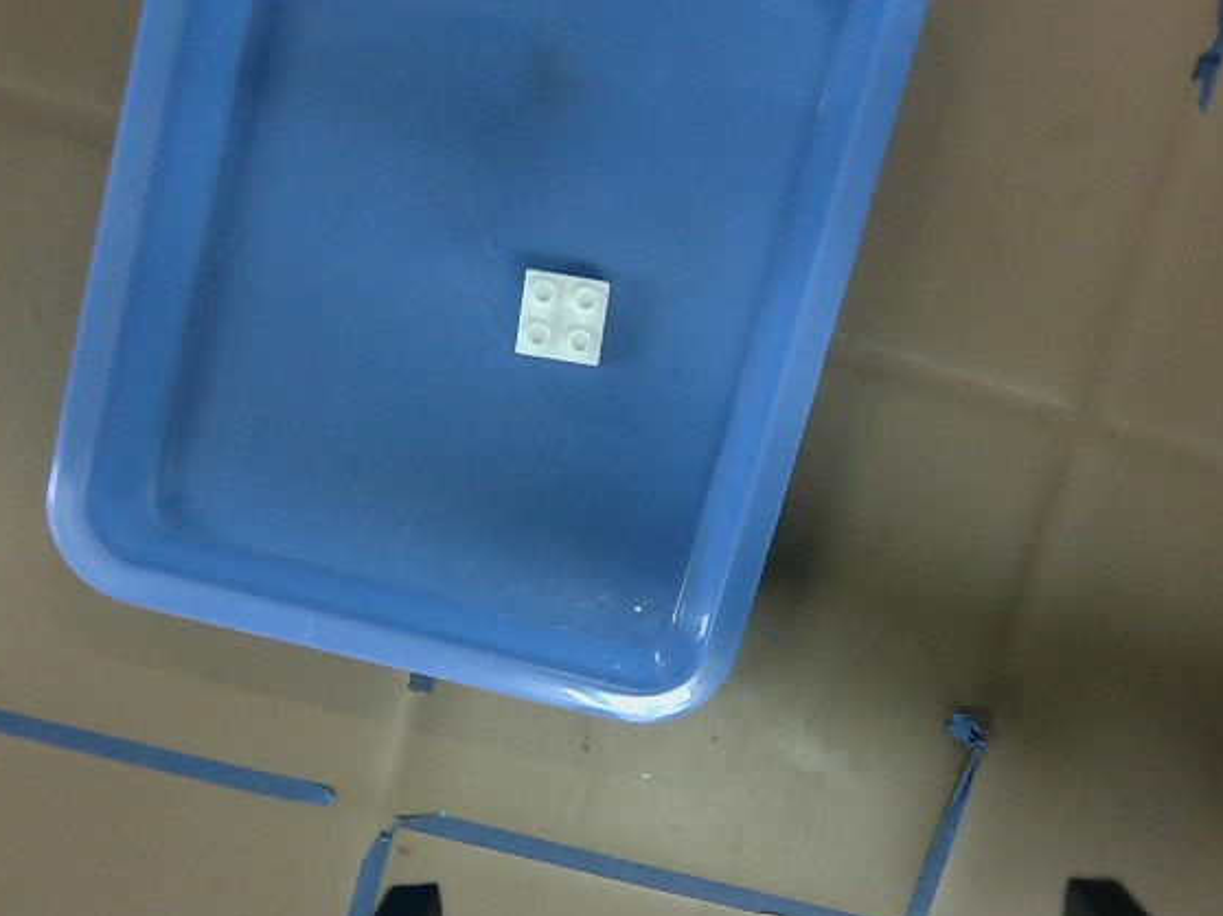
<question>Quick one: depth of the white block? I need it in cm.</question>
<answer>38 cm</answer>
<question>Can you estimate how wide the white block actually is? I need it in cm.</question>
<answer>3 cm</answer>
